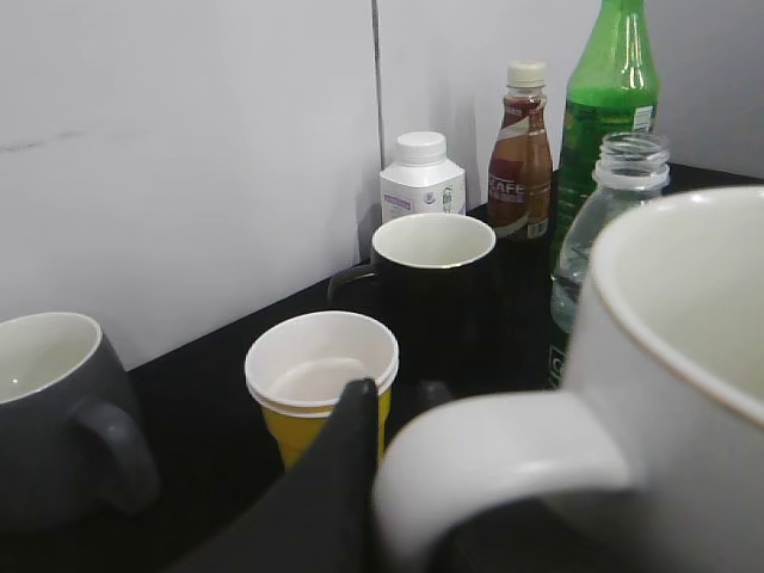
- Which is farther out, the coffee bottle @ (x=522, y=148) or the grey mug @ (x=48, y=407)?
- the coffee bottle
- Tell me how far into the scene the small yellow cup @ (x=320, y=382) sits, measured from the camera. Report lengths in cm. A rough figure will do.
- roughly 27cm
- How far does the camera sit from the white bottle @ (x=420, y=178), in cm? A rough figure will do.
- roughly 41cm
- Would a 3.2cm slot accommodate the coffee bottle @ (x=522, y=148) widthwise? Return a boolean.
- false
